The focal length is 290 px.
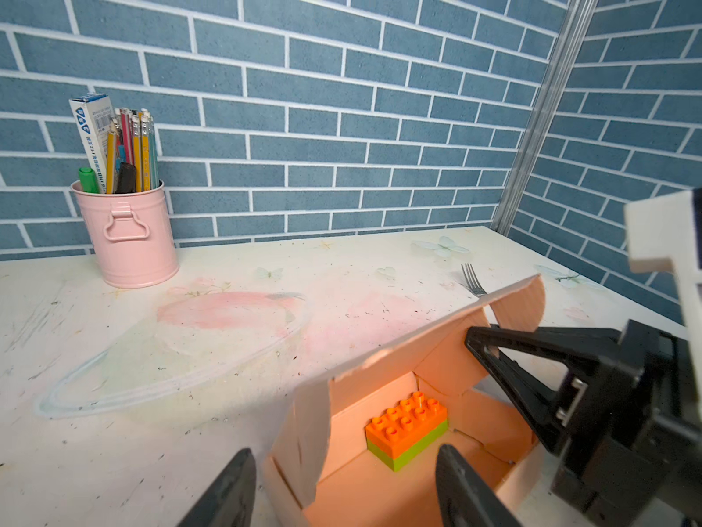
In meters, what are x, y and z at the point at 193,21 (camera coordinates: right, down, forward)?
(-0.211, -0.298, 0.414)

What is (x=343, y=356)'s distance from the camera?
1.078 ft

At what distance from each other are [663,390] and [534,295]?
66 mm

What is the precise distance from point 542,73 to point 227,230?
759 millimetres

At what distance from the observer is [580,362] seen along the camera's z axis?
0.156 metres

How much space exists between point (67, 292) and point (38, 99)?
0.228 meters

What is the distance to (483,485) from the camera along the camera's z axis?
0.070 m

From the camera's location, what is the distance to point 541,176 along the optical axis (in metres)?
0.762

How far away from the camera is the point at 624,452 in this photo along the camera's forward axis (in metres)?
0.122

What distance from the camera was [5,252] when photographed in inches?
16.50

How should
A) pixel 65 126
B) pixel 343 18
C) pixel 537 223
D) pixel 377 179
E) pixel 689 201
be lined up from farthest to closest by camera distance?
pixel 537 223 > pixel 377 179 > pixel 343 18 > pixel 65 126 > pixel 689 201

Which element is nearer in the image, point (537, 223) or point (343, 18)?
point (343, 18)

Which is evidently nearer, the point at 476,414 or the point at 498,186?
the point at 476,414

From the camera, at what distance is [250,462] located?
0.084 m

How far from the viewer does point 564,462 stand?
0.482ft

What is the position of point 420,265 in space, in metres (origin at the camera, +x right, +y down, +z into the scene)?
(0.128, 0.009, 0.554)

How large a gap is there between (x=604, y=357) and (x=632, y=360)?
12mm
